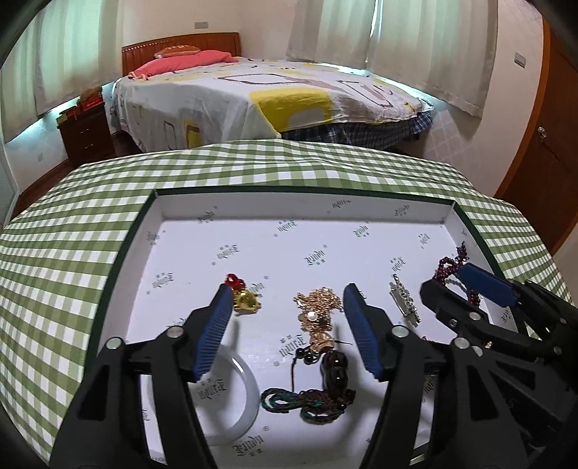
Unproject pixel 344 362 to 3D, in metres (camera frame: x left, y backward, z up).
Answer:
(-0.032, -0.112, -0.076)

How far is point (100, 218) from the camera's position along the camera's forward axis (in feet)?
0.63

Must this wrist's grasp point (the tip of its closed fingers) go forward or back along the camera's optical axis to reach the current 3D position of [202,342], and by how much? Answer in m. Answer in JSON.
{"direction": "back", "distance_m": 0.064}

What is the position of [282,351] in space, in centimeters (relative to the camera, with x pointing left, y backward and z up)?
(0.4, -12.7, -7.5)

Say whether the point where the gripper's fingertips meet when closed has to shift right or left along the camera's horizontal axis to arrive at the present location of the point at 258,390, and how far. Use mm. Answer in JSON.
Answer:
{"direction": "left", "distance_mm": 18}

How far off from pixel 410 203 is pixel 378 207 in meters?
0.04

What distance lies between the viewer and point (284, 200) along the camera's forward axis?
0.20 m

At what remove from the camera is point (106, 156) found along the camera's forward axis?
132.6 cm

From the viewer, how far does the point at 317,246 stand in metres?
0.19

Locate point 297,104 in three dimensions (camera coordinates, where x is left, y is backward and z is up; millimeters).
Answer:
(-16, -391, 258)

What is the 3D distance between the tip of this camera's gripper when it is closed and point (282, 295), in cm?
2.8

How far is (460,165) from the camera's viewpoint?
1.19 meters

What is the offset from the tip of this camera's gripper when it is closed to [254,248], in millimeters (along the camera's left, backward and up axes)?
(28, -54, 23)

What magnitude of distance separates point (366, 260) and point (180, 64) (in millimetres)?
1982

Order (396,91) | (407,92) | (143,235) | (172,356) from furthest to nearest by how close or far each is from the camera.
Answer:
(407,92) → (396,91) → (143,235) → (172,356)

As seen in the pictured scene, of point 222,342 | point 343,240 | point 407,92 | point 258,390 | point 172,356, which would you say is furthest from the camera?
point 407,92

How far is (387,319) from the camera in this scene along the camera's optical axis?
0.270ft

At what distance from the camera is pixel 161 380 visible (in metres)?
0.04

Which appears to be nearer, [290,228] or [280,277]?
[280,277]

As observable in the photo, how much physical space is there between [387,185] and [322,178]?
0.296 ft

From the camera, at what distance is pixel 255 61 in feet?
5.11

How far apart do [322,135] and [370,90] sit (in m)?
0.61

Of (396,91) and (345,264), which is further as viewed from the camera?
(396,91)

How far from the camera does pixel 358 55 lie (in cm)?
119.9

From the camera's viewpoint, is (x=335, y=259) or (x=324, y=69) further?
(x=324, y=69)

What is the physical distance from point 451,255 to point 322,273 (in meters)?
0.15

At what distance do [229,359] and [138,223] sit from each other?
0.13 metres
